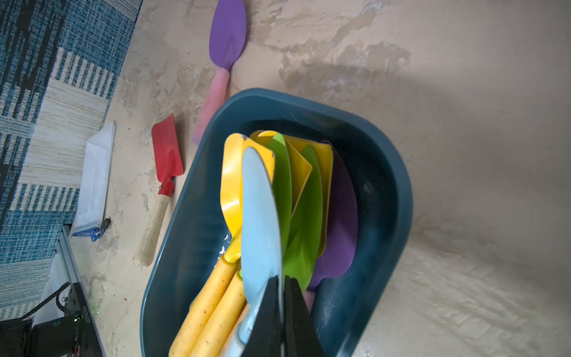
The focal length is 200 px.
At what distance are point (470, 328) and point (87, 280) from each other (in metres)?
0.642

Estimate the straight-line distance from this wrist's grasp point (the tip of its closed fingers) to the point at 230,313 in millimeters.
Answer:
94

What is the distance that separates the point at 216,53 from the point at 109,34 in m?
0.463

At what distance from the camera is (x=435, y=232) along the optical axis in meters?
0.138

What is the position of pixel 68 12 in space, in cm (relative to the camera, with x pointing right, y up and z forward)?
(-49.3, 35.4, 46.3)

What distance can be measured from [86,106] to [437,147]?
2.514 feet

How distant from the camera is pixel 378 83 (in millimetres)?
172

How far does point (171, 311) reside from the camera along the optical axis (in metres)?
0.203

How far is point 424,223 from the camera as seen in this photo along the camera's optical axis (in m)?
0.142

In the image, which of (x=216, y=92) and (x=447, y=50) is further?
(x=216, y=92)

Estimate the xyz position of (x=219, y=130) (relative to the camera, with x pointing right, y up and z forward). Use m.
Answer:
(-0.056, 0.039, 0.181)

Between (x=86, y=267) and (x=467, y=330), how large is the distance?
2.161 feet

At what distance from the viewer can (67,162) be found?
54.9 cm

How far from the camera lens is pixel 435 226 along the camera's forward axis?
13.8cm

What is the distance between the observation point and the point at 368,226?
154mm

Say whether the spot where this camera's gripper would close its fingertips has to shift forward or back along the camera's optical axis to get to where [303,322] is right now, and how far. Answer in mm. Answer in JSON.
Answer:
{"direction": "back", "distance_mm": 28}

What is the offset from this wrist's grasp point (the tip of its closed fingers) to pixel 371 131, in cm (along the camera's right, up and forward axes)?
(4.6, 7.2, 0.8)

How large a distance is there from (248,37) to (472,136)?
0.264 m

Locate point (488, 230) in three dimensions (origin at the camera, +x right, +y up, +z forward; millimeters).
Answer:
(129, -31, 125)

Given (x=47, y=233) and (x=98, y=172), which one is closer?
(x=98, y=172)

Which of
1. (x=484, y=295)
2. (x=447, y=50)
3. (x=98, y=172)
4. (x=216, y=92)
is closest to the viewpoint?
(x=484, y=295)

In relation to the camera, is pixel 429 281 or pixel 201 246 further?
pixel 201 246

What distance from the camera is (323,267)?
0.154 meters

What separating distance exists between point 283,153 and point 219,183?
0.094 metres

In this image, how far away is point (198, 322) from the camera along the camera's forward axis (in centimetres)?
16.9

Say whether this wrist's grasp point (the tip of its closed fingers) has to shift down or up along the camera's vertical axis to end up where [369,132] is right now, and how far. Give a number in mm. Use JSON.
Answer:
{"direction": "up", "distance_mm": 72}

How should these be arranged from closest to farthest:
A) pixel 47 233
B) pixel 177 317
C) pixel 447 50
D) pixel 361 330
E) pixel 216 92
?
pixel 361 330 → pixel 447 50 → pixel 177 317 → pixel 216 92 → pixel 47 233
